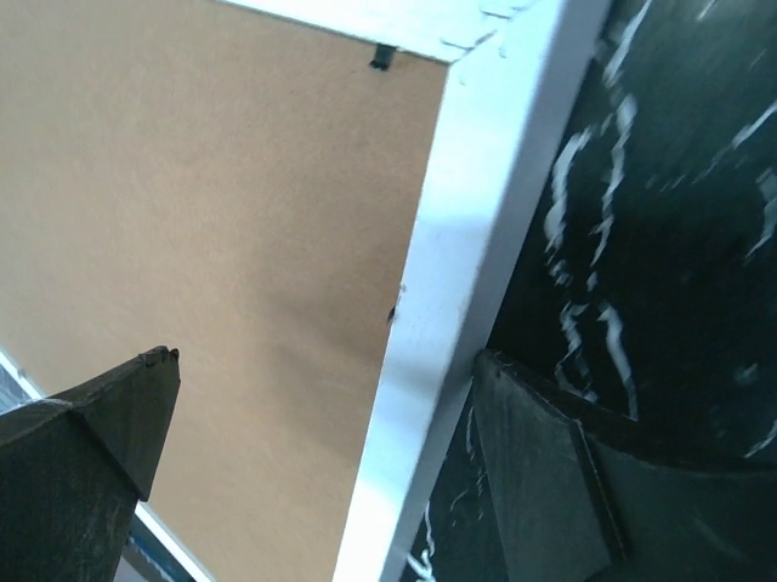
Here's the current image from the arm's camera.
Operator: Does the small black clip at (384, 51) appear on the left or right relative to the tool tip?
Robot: Right
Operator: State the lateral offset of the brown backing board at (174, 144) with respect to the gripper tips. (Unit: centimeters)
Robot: 6 cm left
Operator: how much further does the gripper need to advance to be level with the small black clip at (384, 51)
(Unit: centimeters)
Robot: Approx. 5 cm
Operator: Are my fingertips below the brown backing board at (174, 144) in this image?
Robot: Yes
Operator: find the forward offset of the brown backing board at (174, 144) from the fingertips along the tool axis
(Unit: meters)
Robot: Approx. 0.09 m
